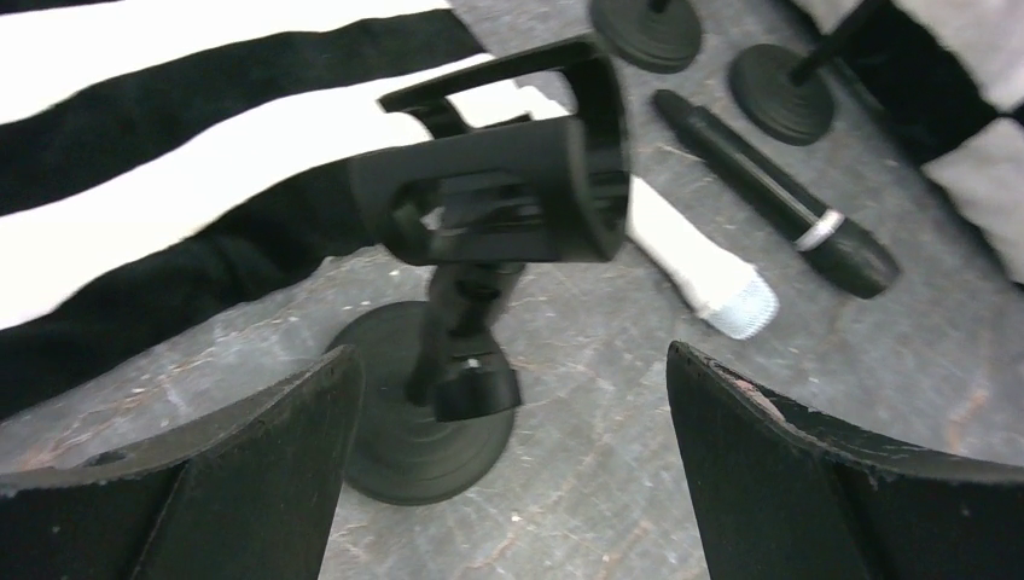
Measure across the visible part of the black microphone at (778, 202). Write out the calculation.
Real span ≈ 22.3 cm
Endpoints: (657, 110), (887, 286)
Span in the image = √((887 − 657)² + (286 − 110)²) = 290 px
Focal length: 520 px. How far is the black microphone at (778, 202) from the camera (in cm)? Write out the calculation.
Depth = focal length × real span / span in the image = 520 × 22.3 / 290 = 40.0 cm
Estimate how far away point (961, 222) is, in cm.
50.2
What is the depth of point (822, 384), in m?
0.378
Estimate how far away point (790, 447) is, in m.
0.082
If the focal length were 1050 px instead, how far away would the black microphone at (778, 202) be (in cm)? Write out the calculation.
Depth = focal length × real span / span in the image = 1050 × 22.3 / 290 = 80.7 cm
